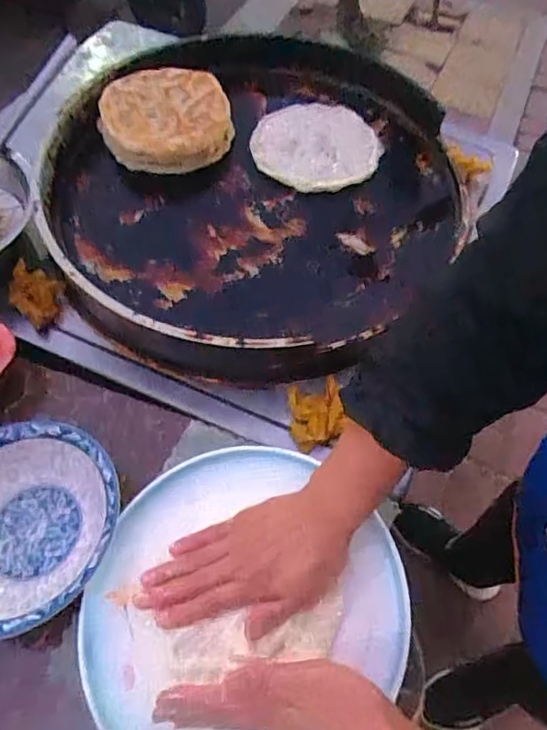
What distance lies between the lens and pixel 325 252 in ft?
2.208

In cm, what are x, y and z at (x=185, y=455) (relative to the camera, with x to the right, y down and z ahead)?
(-8.6, 8.7, 53.9)

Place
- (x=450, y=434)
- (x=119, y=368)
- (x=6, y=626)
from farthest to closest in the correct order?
(x=119, y=368) → (x=6, y=626) → (x=450, y=434)

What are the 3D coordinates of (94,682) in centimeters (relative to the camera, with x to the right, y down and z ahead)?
(-13.2, 23.5, 41.9)

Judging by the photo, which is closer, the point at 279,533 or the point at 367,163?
the point at 279,533

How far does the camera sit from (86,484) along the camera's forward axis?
513mm

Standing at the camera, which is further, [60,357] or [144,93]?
[144,93]

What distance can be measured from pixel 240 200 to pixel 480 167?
1.187 feet

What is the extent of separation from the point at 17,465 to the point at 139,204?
1.189 feet

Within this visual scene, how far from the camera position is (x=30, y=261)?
0.662 meters

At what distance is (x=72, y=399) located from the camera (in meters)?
0.576

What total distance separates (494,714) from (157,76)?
1243 mm

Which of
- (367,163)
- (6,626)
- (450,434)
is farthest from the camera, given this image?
(367,163)

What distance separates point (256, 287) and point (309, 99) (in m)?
0.368

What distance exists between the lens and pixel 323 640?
1.434 feet

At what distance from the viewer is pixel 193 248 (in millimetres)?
673

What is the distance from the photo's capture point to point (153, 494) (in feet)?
1.632

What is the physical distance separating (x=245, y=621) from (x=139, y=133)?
0.593 m

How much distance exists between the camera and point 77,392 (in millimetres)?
582

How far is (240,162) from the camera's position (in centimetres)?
74.4

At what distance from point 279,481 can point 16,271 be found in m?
0.405

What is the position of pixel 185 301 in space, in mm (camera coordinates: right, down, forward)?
(-102, -75, 632)

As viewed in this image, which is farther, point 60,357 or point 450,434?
point 60,357
